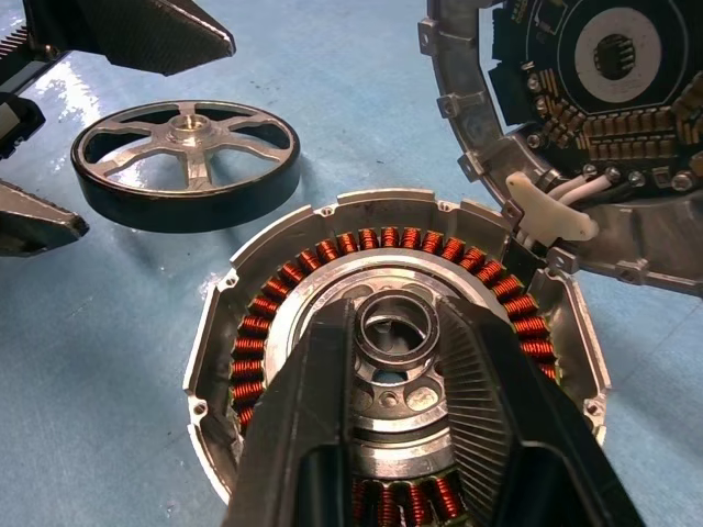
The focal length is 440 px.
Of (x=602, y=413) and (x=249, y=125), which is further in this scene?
(x=249, y=125)

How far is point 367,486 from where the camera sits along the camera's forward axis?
89 millimetres

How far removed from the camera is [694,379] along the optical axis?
0.118 m

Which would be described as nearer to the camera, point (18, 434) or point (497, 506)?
point (497, 506)

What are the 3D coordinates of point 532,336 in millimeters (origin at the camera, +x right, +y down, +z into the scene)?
(45, 18, 104)

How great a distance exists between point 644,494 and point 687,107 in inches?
3.60

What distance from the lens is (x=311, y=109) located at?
217mm

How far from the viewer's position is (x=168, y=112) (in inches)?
7.40

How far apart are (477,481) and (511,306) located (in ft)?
0.163

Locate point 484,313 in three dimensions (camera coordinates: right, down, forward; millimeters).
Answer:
(28, 10, 85)

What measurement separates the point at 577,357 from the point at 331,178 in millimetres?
121

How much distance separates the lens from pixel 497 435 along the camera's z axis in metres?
0.063

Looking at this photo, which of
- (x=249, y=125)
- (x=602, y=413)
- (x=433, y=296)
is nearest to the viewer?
(x=602, y=413)

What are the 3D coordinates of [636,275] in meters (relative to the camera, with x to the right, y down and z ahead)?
(0.059, 0.002, 0.087)

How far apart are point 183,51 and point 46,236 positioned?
0.073 meters

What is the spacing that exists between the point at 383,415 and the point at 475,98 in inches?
3.08

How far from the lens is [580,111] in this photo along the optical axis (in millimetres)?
87

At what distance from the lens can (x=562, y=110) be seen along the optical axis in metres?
0.089

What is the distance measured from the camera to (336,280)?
0.387 ft

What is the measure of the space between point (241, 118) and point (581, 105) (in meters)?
0.143

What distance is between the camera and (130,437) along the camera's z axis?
0.128m

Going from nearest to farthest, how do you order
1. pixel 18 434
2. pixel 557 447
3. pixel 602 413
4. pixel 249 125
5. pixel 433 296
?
pixel 557 447 < pixel 602 413 < pixel 433 296 < pixel 18 434 < pixel 249 125
